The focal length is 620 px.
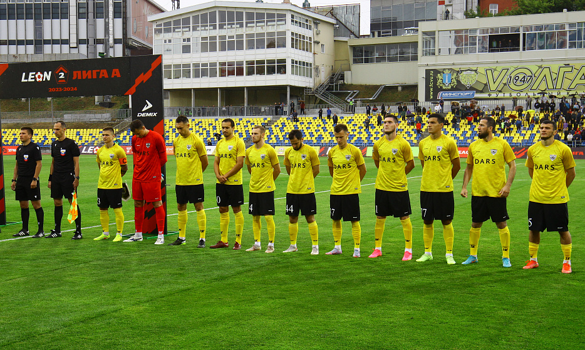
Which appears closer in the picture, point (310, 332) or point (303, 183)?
point (310, 332)

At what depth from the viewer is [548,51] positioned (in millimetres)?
51984

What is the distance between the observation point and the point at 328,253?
9978 mm

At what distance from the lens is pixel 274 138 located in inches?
2075

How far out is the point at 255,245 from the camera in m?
10.3

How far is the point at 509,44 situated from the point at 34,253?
166 feet

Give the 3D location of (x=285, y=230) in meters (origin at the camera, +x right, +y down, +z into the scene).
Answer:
(-0.13, 1.13, 12.57)

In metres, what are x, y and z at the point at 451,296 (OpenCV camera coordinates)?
(1.83, 1.41, 7.19)

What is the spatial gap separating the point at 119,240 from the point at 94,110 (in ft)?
177

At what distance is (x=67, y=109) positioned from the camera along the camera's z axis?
6600cm

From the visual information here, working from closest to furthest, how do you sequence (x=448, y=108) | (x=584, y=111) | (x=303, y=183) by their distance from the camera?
1. (x=303, y=183)
2. (x=584, y=111)
3. (x=448, y=108)

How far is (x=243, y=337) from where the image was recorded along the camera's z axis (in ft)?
18.7

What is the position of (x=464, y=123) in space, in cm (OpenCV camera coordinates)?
(1308, -395, 4754)

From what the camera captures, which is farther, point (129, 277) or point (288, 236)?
point (288, 236)

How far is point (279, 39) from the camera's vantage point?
60.9m

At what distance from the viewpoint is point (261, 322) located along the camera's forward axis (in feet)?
20.1

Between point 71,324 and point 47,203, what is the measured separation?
12430 millimetres

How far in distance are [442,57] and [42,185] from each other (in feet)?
136

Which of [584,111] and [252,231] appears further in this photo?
[584,111]

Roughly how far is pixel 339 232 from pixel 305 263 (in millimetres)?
1094

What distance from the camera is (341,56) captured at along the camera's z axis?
229ft

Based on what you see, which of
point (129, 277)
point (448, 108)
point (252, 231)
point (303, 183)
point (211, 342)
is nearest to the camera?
point (211, 342)

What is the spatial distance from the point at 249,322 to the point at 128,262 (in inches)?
145
